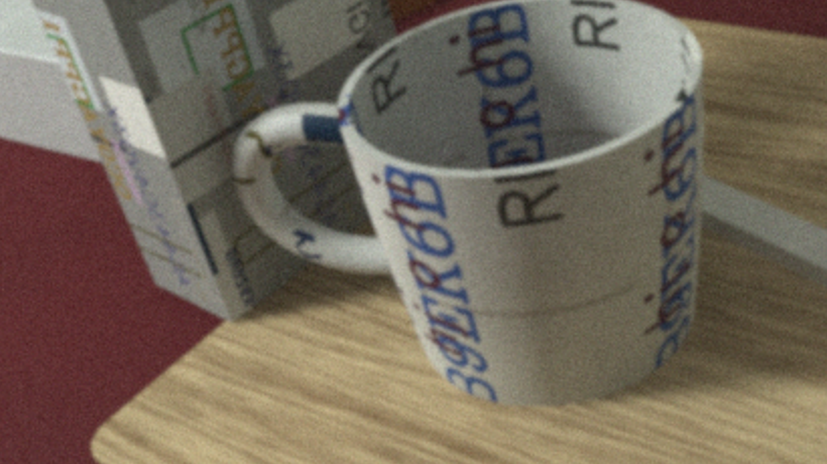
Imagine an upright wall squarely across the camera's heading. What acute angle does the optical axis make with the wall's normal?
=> 34 deg
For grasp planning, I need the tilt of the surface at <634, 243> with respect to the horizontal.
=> 86 deg
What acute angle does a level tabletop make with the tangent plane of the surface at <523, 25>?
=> 89 deg
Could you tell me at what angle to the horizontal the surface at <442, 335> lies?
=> 84 deg
